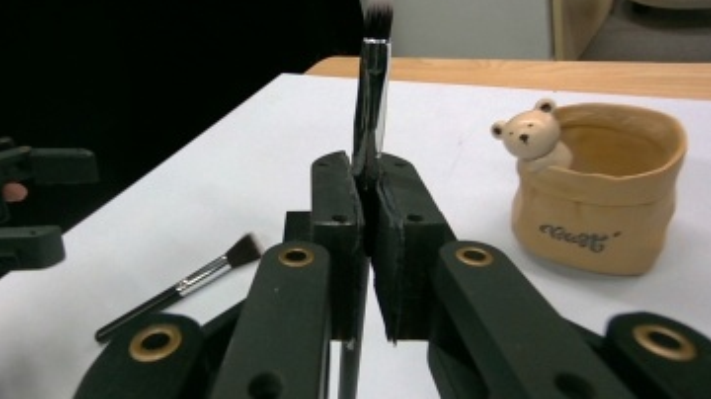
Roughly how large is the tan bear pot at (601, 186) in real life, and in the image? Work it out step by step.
Real size ≈ 9.6 cm
Edge pixels: (576, 267), (593, 104)
Apparent size = √((593 − 576)² + (267 − 104)²) = 164 px
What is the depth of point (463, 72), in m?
0.536
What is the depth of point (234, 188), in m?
0.459
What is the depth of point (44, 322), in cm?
37.9
